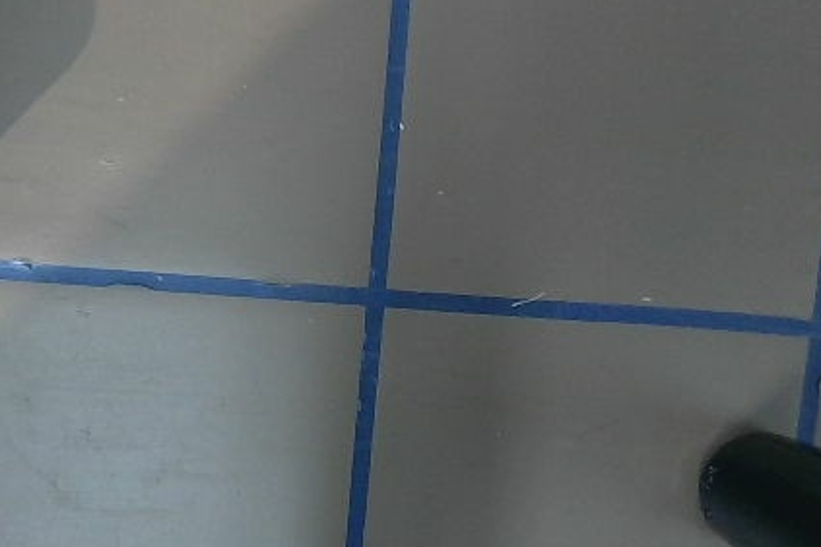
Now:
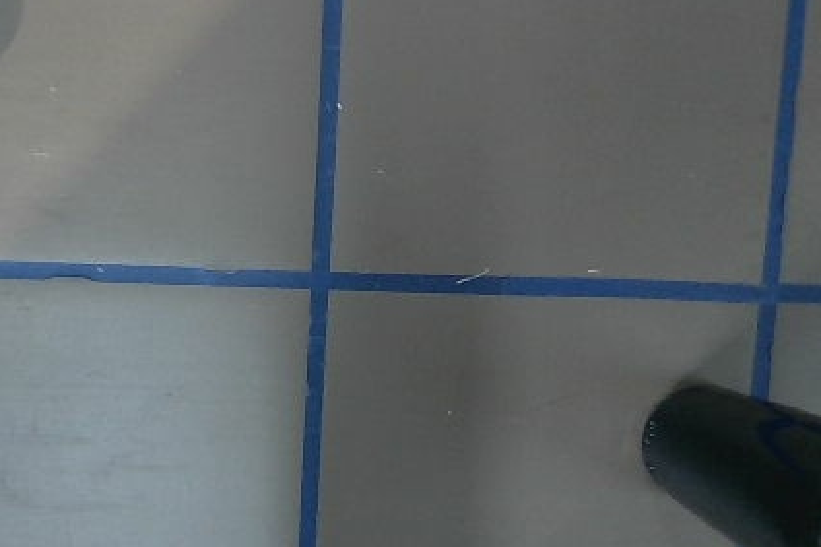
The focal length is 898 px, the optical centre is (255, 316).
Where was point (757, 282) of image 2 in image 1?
[808, 316]
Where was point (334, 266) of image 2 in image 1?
[391, 284]
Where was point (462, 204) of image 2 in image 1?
[521, 228]
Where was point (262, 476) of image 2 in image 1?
[311, 488]
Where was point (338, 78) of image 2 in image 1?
[403, 99]
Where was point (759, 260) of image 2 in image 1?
[811, 295]
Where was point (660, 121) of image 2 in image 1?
[720, 153]
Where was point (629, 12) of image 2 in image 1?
[694, 44]
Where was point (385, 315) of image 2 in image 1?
[439, 334]
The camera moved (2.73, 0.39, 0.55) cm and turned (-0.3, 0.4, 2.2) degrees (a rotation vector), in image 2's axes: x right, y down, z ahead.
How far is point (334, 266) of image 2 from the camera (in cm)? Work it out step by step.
Match in image 1: (391, 284)
Lens distortion: small
Without the rotation = (391, 284) rotated by (0.3, -0.4, -2.2) degrees = (383, 274)
Disparity in x = 383 − 334 = 49 px
Pixels from centre = 383 − 255 = 128 px
Depth = (focal length × move right − pixels from centre × move ahead) ÷ disparity = (898 × 2.73 − 128 × 0.55) ÷ 49 = (2451.54 − 70.4) ÷ 49 = 2381.14 ÷ 49 = 48.6 cm
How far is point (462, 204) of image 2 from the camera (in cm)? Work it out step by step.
Match in image 1: (521, 228)
Lens distortion: small
Without the rotation = (521, 228) rotated by (0.3, -0.4, -2.2) degrees = (511, 213)
Disparity in x = 511 − 462 = 49 px
Pixels from centre = 511 − 255 = 256 px
Depth = (focal length × move right − pixels from centre × move ahead) ÷ disparity = (898 × 2.73 − 256 × 0.55) ÷ 49 = (2451.54 − 140.8) ÷ 49 = 2310.74 ÷ 49 = 47.2 cm
